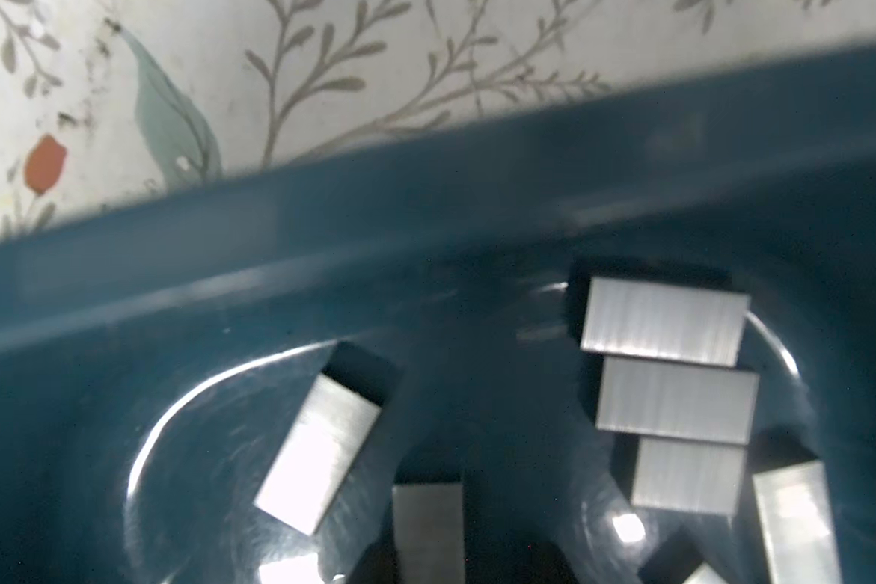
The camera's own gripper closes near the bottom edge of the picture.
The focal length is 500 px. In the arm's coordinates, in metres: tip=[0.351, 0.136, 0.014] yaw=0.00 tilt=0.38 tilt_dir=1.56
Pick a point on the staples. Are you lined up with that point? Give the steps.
Staples: pixel (429, 553)
Where the gripper would land: (460, 571)
Error right in the picture ≈ -0.006 m
Error up in the picture ≈ 0.003 m
Picture right, in the arm's axes = (cos(yaw), sin(yaw)) = (cos(0.00), sin(0.00)) = (1.000, 0.000)
Picture up, in the arm's axes = (-sin(yaw), cos(yaw)) = (0.000, 1.000)
Move = error right * picture right + error up * picture up = -0.006 * (1.000, 0.000) + 0.003 * (0.000, 1.000) = (-0.006, 0.003) m
Goal = tip + move = (0.351, 0.136) + (-0.006, 0.003) = (0.345, 0.139) m
Length of the move = sqrt((-0.006)^2 + 0.003^2) = 0.007 m
Lined up (within 0.02 m)? 0.007 < 0.02, so yes
